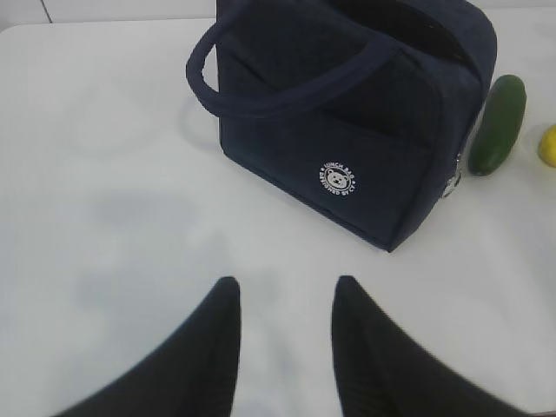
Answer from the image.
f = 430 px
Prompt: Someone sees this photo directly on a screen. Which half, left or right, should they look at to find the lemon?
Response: Right

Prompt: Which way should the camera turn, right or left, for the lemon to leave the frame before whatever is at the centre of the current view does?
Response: Left

